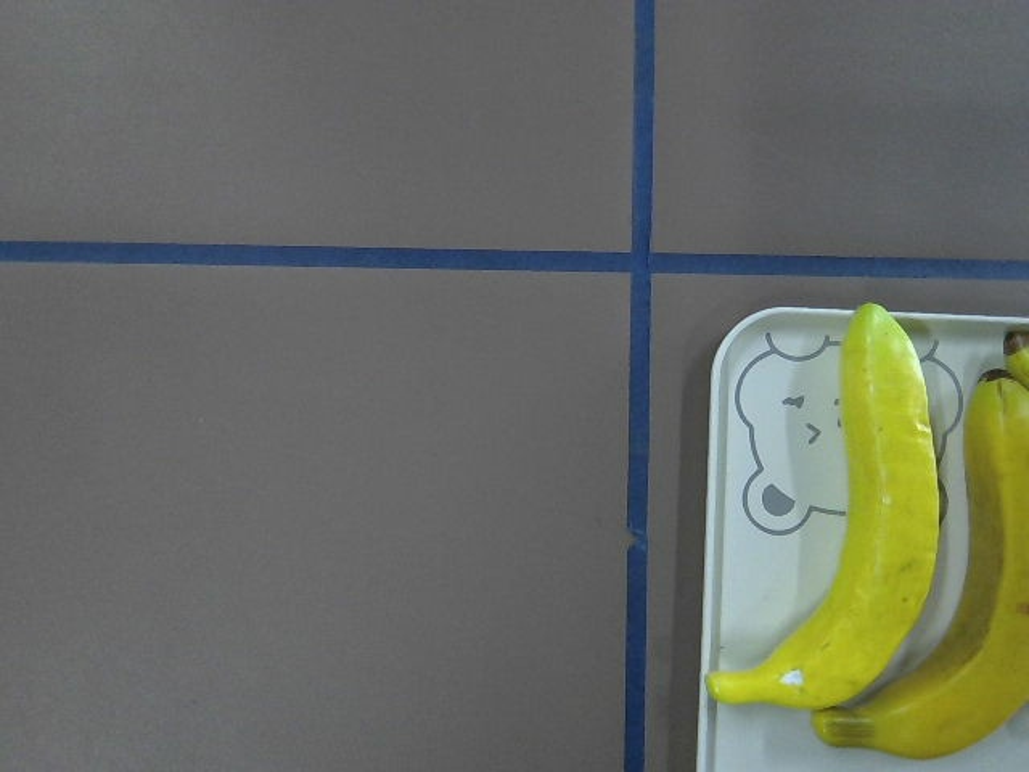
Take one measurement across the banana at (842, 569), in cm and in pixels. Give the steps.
Real size ≈ 16.2 cm
Opposite edges: (787, 707), (922, 375)
Apparent size = √((922 − 787)² + (707 − 375)²) = 358 px
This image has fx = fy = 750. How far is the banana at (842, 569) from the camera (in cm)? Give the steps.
Depth = focal length × real size / apparent size = 750 × 16.2 / 358 = 33.9 cm
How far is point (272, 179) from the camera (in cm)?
36.3
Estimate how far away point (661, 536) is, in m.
0.367
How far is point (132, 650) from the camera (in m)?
0.361
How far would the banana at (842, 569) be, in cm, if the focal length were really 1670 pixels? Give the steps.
Depth = focal length × real size / apparent size = 1670 × 16.2 / 358 = 75.6 cm
